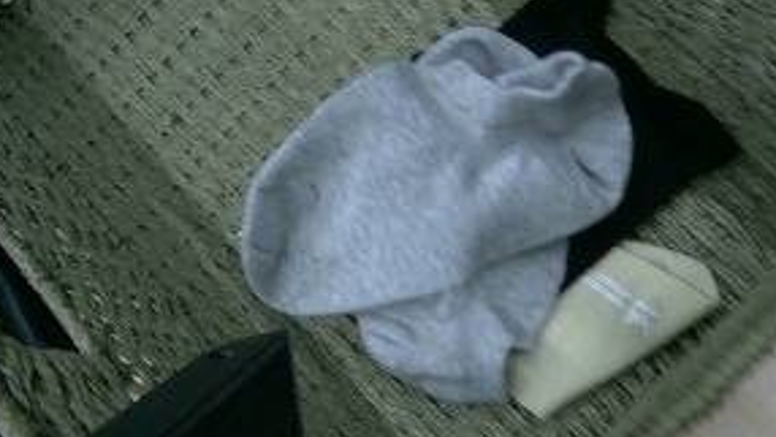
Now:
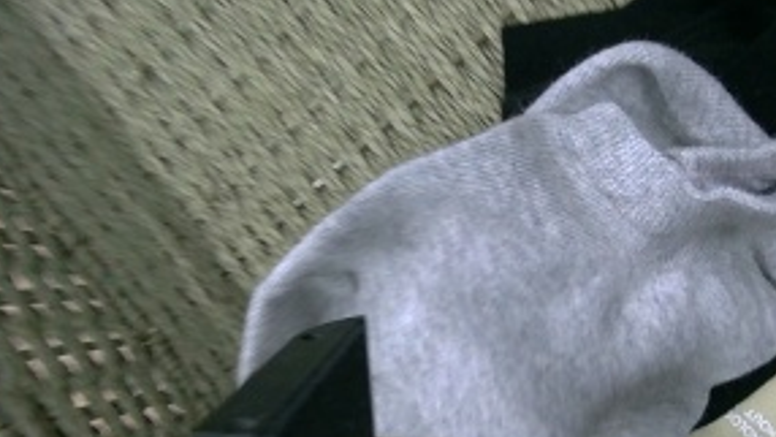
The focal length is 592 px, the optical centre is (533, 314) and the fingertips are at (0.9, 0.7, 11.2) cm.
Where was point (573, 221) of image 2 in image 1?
[439, 120]
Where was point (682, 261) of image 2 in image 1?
[516, 151]
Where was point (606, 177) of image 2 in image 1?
[458, 97]
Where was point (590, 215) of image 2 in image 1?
[450, 120]
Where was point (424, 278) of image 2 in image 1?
[357, 177]
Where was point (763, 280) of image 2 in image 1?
[579, 168]
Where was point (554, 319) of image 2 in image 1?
[436, 185]
